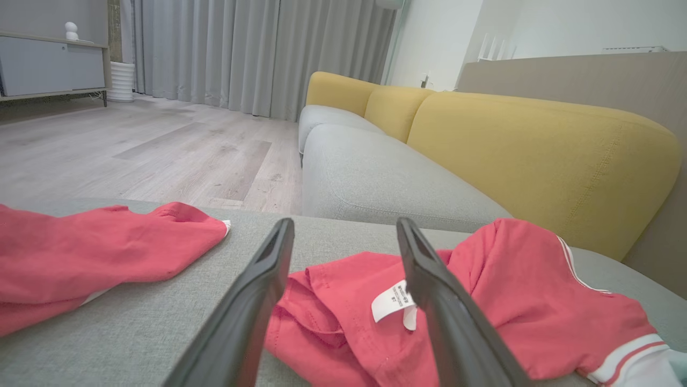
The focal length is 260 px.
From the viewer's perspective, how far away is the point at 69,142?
1361mm

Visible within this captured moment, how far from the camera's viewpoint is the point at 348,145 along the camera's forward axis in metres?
1.000

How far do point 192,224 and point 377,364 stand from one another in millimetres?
218

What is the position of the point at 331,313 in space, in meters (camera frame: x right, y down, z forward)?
(-0.010, 0.086, 0.209)

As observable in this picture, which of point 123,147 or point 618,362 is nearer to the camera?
point 618,362

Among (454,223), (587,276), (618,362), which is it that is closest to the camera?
(618,362)

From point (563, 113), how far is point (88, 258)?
1020mm

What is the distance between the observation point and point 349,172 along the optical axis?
28.54 inches

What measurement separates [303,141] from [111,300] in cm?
162.3

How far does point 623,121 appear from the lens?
0.590 m

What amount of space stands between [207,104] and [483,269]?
12.506 feet

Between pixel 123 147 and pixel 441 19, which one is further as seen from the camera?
pixel 441 19

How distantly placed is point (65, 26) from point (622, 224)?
3.493 meters

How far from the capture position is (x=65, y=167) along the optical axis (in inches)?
43.99

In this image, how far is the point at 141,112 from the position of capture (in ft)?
7.540

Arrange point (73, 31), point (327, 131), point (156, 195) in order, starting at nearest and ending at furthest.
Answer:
point (156, 195), point (327, 131), point (73, 31)

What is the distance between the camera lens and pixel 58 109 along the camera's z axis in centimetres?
183.3

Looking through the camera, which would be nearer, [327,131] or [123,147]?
[327,131]

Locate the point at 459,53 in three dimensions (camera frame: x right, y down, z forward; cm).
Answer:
(78.8, -104.3, 176.5)

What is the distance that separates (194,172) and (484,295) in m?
1.460

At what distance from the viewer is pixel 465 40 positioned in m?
1.712

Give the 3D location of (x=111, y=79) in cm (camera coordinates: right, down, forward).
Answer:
(-203.8, -111.2, 220.2)

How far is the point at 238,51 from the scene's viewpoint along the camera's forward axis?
3100mm
